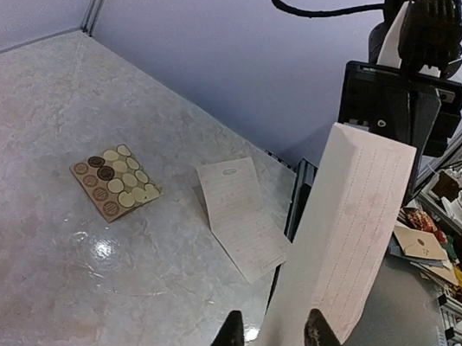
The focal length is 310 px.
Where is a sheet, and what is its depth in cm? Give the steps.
Location: (255, 243)
Endpoints: (217, 163), (267, 273)
Size in the image = √((267 - 217)² + (273 - 163)²) = 121 px
True size ≈ 20.1 cm
Depth = focal length · true size / size in the image = 310 · 20.1 / 121 = 51.5 cm
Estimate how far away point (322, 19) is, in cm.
63.2
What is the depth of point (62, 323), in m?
0.248
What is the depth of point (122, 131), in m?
0.509
